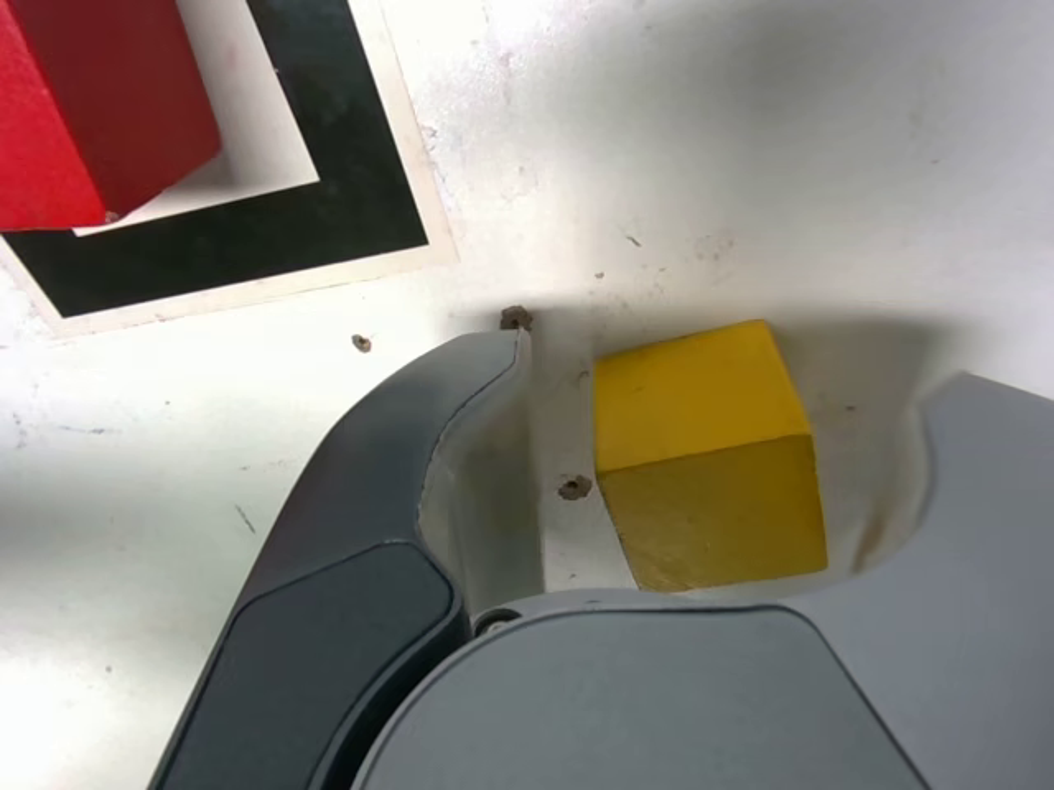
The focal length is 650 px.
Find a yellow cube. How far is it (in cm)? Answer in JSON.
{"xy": [704, 440], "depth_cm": 12.1}
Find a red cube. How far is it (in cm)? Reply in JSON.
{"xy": [107, 122], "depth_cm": 9.9}
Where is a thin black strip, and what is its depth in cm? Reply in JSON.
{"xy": [353, 214], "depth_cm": 13.9}
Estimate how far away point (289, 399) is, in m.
0.17
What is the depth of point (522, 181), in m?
0.13
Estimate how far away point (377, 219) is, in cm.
13.9
